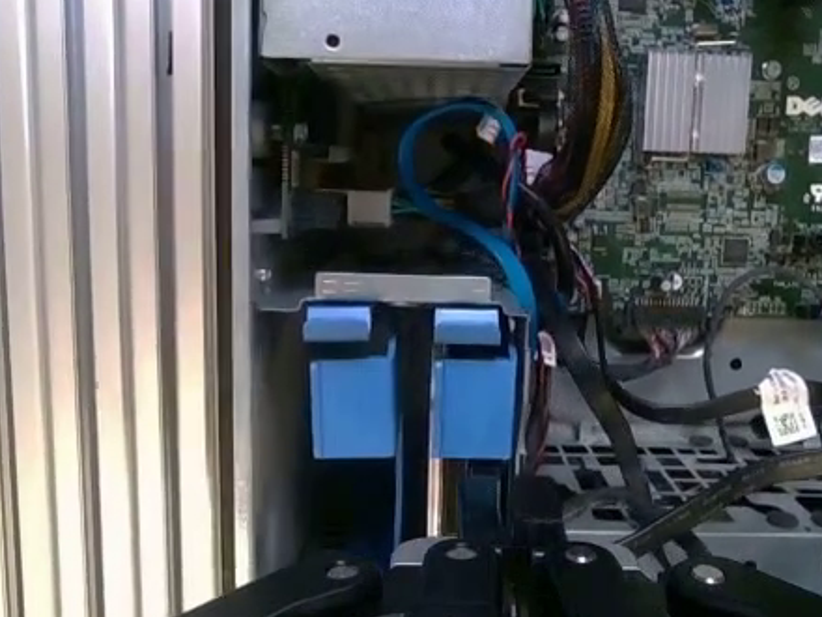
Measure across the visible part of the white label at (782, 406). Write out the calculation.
Physical span ≈ 1.5 cm
Edges: (760, 412), (809, 400)
Span in the image = √((809 − 760)² + (412 − 400)²) = 50 px
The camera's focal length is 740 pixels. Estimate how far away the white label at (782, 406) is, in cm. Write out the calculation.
Depth = focal length × physical span ÷ span in the image = 740 × 1.5 ÷ 50 = 22.2 cm
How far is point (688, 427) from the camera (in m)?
0.333
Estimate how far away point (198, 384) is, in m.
0.350
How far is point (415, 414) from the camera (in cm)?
20.4
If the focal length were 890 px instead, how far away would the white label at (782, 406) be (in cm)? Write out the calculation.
Depth = focal length × physical span ÷ span in the image = 890 × 1.5 ÷ 50 = 26.7 cm
